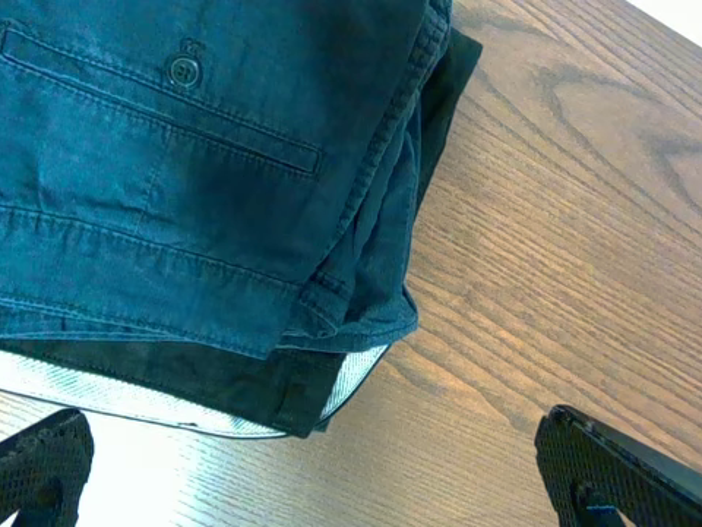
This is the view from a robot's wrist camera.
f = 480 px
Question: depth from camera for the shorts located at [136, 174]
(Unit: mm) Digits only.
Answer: 202

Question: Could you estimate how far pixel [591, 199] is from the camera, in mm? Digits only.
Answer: 383

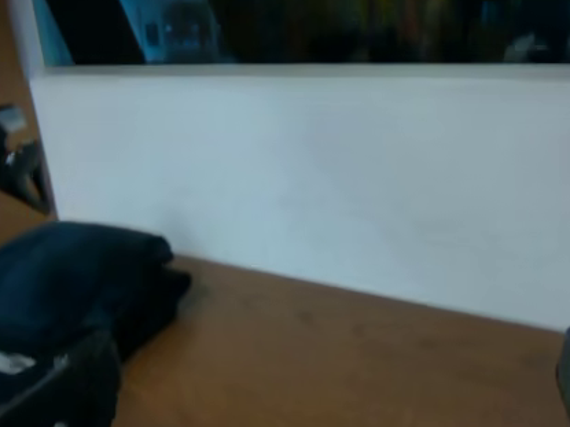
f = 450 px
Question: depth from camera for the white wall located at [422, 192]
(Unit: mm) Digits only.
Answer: 653

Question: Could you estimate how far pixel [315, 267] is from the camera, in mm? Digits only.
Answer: 796

